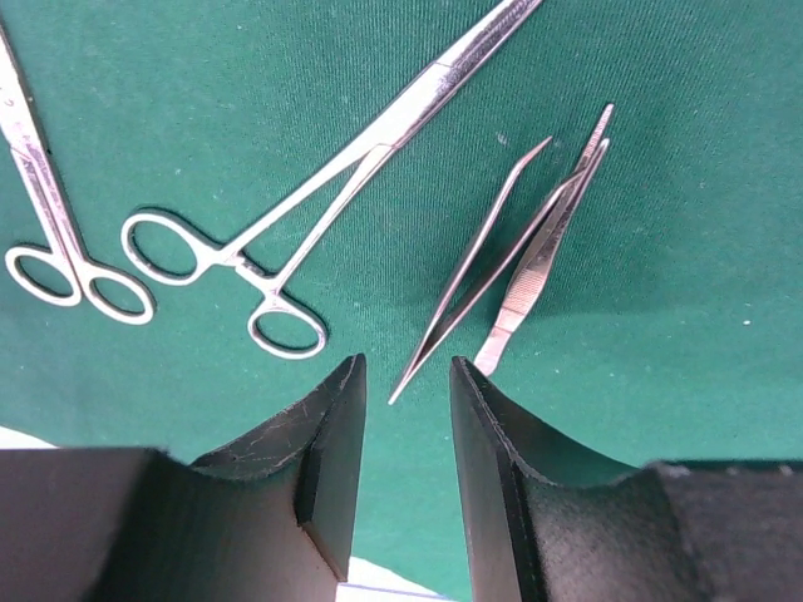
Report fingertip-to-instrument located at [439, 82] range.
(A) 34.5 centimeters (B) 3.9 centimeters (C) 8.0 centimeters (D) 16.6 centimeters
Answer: C
